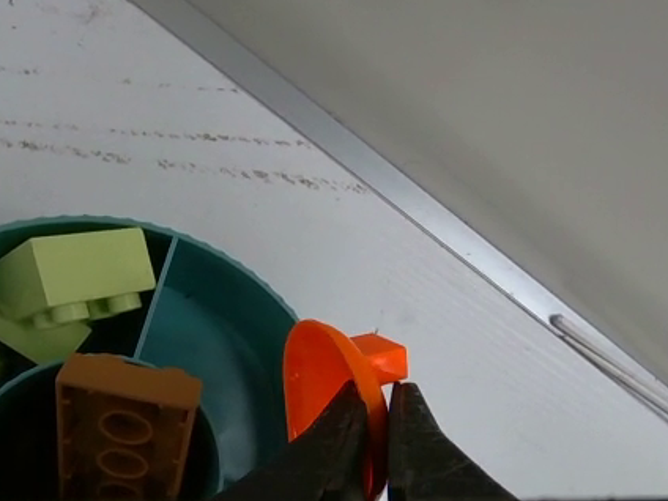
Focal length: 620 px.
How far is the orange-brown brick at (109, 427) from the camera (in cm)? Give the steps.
Actual size: about 3.3 cm
Edges: (57, 427), (191, 427)
Size in the image = 191 - 57 = 134 px
Distance from the camera = focal length * actual size / size in the image = 620 * 3.3 / 134 = 15.3 cm
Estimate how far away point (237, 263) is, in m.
0.197
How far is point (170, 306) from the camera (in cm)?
25.5
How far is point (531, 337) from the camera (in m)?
0.363
